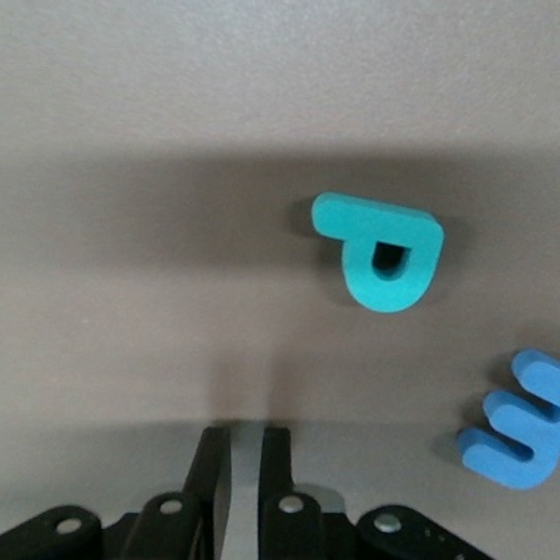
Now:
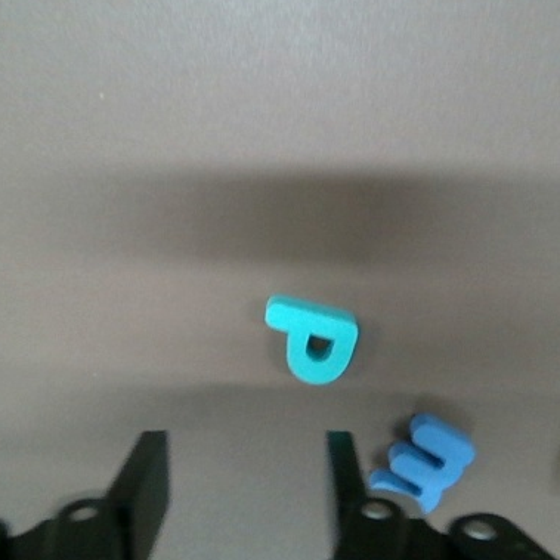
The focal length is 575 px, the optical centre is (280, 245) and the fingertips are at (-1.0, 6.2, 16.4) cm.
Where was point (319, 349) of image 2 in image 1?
[390, 263]
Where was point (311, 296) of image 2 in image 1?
[374, 193]
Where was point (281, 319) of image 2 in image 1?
[335, 223]
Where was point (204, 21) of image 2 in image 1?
out of view
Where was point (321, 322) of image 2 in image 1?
[391, 224]
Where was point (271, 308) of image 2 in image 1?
[320, 207]
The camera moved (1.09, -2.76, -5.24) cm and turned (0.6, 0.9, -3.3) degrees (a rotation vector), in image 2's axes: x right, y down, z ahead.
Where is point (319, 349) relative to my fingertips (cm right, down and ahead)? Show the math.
Same point in image 1: (390, 263)
Lens distortion: small
With the camera's turn undone = (390, 263) rotated by (-0.6, -0.9, 3.3) degrees = (379, 275)
Shift in y = 275 - 349 = -74 px
Pixels from centre = 275 - 245 = 30 px
Depth = (focal length · move down - pixels from centre · move ahead) / shift = (575 · (-2.76) - 30 · (-5.24)) / (-74) = (-1587 - (-157.2)) / (-74) = -1429.8 / (-74) = 19.3 cm
Right of the camera = (x - centre x) · depth / focal length = (319 - 280) · 19.3 / 575 = 1.3 cm
Down from the camera = (y - centre y) · depth / focal length = (349 - 245) · 19.3 / 575 = 3.5 cm
Offset = (right, down, depth) - fingertips = (1.3, 3.5, 19.3) - (-1.0, 6.2, 16.4) = (2.3, -2.7, 2.9) cm
Between the fingers? no
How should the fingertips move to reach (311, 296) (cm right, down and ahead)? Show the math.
Same point in image 1: (374, 193)
Lens distortion: small
With the camera's turn undone = (374, 193) rotated by (-0.6, -0.9, 3.3) degrees = (367, 204)
Shift in y = 204 - 296 = -92 px
Pixels from centre = 204 - 245 = -41 px
Depth = (focal length · move down - pixels from centre · move ahead) / shift = (575 · (-2.76) - (-41) · (-5.24)) / (-92) = (-1587 - 214.84) / (-92) = -1801.84 / (-92) = 19.6 cm
Right of the camera = (x - centre x) · depth / focal length = (311 - 280) · 19.6 / 575 = 1.1 cm
Down from the camera = (y - centre y) · depth / focal length = (296 - 245) · 19.6 / 575 = 1.7 cm
Offset = (right, down, depth) - fingertips = (1.1, 1.7, 19.6) - (-1.0, 6.2, 16.4) = (2.1, -4.5, 3.2) cm
Between the fingers? no
